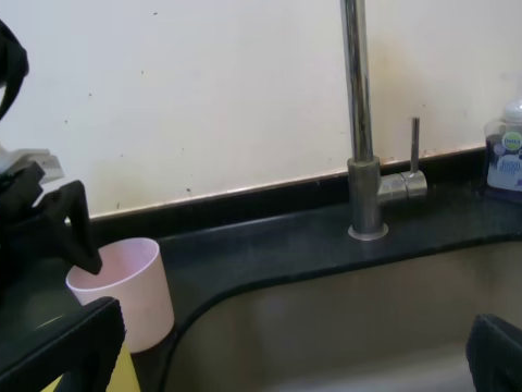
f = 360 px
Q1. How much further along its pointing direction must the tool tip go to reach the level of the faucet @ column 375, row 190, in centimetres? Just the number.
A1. 31.3

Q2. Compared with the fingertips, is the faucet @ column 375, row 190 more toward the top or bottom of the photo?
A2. Top

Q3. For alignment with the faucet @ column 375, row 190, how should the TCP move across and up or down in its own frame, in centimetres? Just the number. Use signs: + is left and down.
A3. [-9.0, 11.6]

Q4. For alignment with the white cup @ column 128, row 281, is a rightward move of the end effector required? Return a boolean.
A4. False

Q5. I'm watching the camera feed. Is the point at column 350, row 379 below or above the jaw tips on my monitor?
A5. Below

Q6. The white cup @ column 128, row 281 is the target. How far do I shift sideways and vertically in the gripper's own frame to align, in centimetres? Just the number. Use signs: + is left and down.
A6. [14.1, 12.3]

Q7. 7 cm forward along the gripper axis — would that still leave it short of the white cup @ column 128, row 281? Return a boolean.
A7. True

